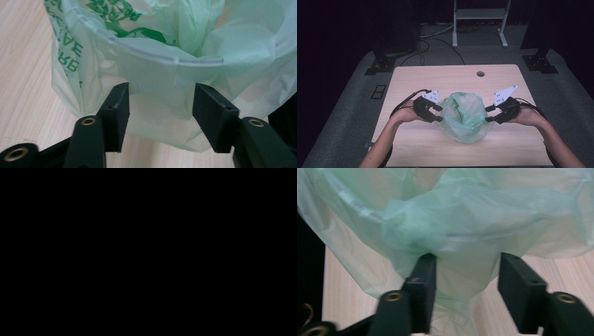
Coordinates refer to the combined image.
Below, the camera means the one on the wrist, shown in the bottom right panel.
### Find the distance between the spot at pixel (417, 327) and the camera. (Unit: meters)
0.074 meters

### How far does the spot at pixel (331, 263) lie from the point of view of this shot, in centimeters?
23.8 centimeters

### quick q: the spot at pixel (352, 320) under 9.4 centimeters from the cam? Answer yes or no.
No

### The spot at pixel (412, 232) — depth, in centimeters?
9.4 centimeters

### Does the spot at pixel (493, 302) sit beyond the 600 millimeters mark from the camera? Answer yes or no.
No

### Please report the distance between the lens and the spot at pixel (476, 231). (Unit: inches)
3.7 inches

